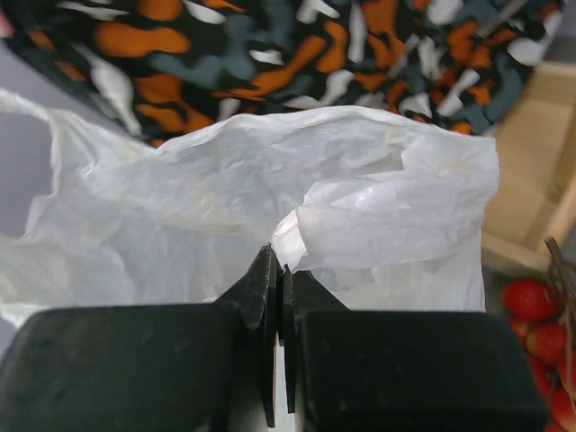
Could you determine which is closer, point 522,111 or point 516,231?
point 516,231

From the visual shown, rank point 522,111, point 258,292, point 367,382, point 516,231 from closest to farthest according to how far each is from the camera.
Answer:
point 367,382
point 258,292
point 516,231
point 522,111

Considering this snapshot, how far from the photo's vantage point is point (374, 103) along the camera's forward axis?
356 mm

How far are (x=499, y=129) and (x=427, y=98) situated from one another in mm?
125

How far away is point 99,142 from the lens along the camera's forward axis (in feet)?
0.81

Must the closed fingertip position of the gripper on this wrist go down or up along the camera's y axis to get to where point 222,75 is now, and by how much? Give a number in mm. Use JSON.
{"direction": "up", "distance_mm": 117}

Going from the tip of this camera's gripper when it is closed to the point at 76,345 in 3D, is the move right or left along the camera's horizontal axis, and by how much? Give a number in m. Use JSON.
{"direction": "left", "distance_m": 0.017}

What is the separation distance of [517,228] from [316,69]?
0.926 feet

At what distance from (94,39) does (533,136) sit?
0.46 metres

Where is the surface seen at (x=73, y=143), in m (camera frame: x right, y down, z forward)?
(-0.150, -0.050, 0.243)

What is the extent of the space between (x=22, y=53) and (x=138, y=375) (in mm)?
367

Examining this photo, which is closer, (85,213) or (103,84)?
(103,84)

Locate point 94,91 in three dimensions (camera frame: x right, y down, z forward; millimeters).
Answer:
(-117, -75, 211)

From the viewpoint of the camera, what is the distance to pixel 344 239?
12.9 cm

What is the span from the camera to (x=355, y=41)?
26.9cm

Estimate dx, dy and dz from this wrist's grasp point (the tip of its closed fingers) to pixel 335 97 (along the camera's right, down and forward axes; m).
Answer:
(0.043, -0.122, 0.161)

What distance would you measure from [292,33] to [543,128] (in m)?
0.34

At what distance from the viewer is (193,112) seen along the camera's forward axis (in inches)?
10.42

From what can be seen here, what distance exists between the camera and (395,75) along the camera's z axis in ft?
1.15

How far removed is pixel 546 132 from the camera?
16.12 inches

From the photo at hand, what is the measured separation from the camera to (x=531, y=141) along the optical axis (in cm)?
41.3

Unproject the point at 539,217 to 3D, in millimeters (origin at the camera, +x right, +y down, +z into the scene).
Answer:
(271, 2, 377)

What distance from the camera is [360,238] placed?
0.429 ft

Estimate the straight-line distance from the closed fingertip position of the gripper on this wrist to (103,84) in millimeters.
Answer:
157

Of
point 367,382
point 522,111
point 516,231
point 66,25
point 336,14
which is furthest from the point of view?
point 522,111

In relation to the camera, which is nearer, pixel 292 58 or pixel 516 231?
pixel 292 58

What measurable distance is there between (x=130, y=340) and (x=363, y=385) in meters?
0.02
